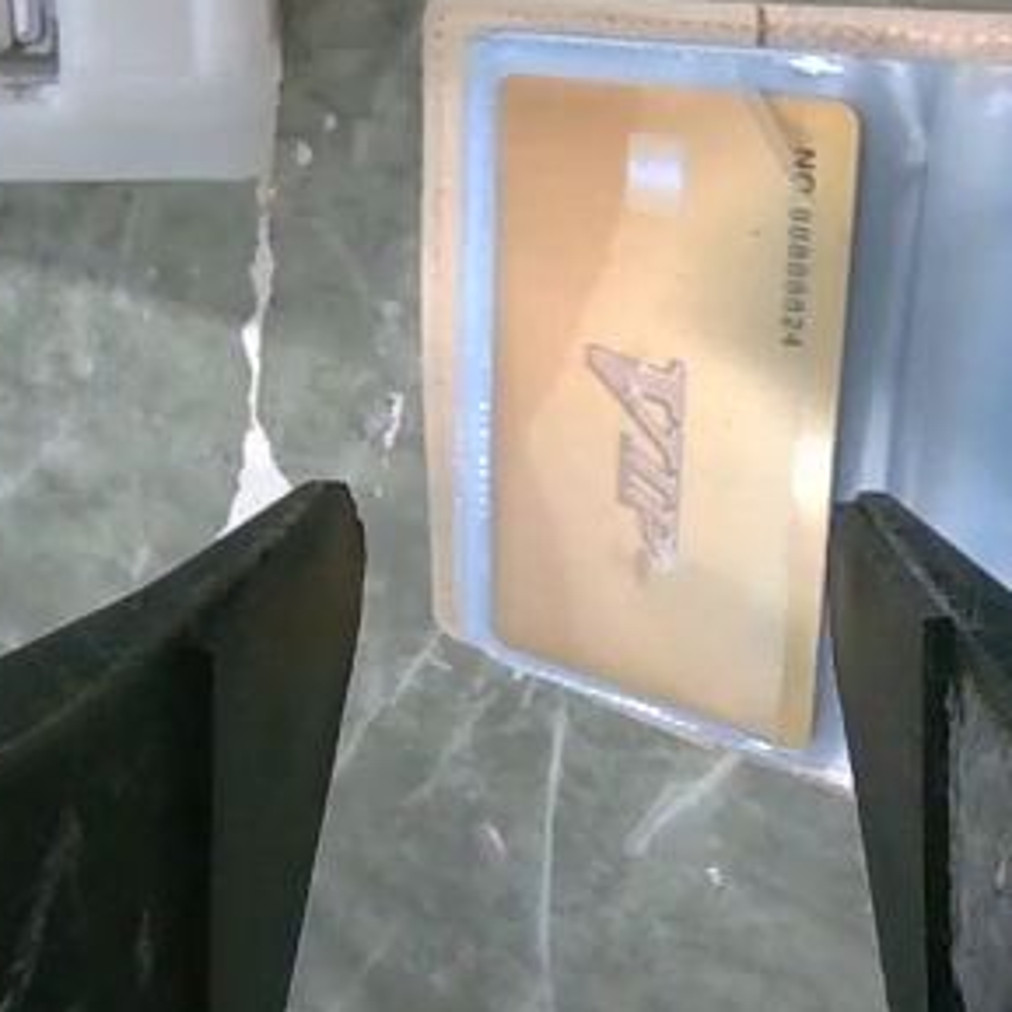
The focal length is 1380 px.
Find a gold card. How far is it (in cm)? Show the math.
Position in the image: (677, 218)
Opposite edges: (633, 693), (683, 89)
Size in the image = sqrt((683 - 633)^2 + (693 - 89)^2) = 606 px
Physical size: about 8.6 cm
Depth = focal length * physical size / size in the image = 1380 * 8.6 / 606 = 19.6 cm
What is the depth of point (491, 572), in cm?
21.3
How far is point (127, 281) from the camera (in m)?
0.271
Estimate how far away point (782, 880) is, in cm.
20.1
